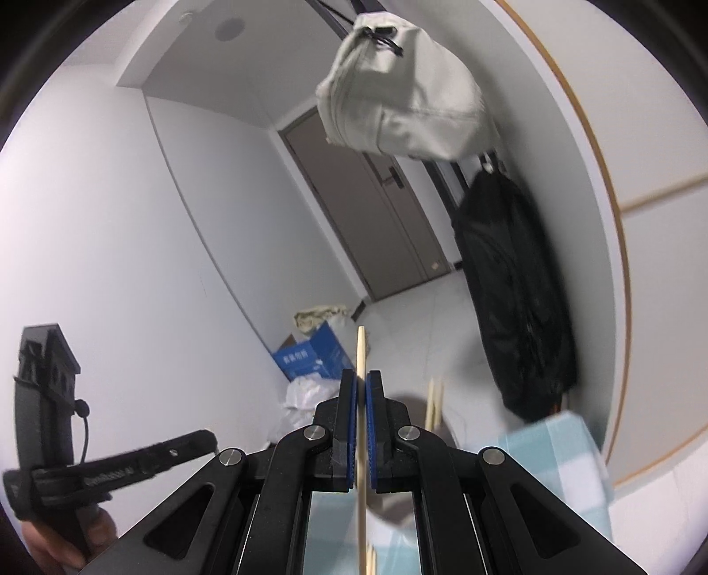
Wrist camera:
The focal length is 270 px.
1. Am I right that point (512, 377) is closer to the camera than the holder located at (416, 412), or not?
no
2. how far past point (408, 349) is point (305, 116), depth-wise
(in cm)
about 55 centimetres
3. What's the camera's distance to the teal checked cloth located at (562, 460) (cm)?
about 22 centimetres
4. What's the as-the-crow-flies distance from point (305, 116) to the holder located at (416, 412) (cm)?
about 275 centimetres
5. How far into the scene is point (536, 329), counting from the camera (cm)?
about 35 centimetres
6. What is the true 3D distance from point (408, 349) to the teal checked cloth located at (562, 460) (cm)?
about 135 centimetres
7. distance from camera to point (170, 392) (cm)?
about 87 centimetres
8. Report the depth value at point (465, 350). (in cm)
about 126 centimetres
